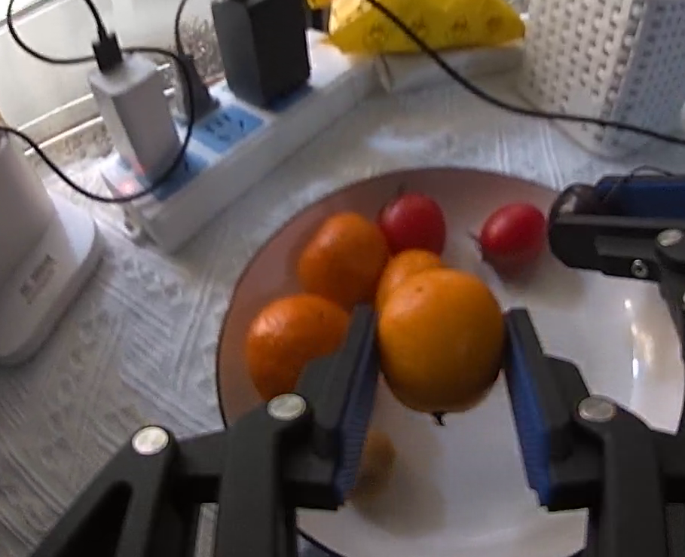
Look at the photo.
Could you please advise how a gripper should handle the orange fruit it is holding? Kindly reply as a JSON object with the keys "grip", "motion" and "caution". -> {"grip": "gentle but secure, with a jaw on each side", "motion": "lift and lower it slowly", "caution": "avoid squeezing hard enough to bruise it or bumping the other fruit"}
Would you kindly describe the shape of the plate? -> The plate is round.
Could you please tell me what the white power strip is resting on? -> The power strip is resting on a pale, patterned tablecloth.
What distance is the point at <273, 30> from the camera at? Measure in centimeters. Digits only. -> 21.9
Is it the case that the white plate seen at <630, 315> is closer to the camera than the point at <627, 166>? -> yes
